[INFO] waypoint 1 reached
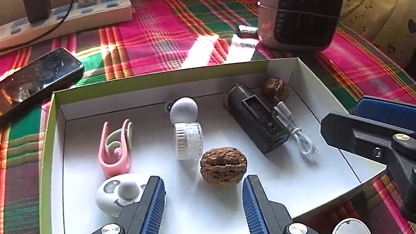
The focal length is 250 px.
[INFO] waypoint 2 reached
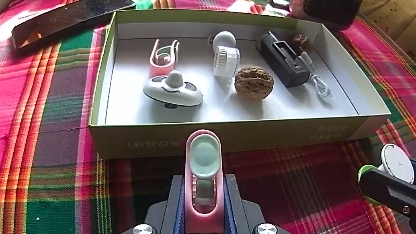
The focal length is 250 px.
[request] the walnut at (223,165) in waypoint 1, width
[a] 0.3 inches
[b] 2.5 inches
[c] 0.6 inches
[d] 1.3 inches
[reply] d
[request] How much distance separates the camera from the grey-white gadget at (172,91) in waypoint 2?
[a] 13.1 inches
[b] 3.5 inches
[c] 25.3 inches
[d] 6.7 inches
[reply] d
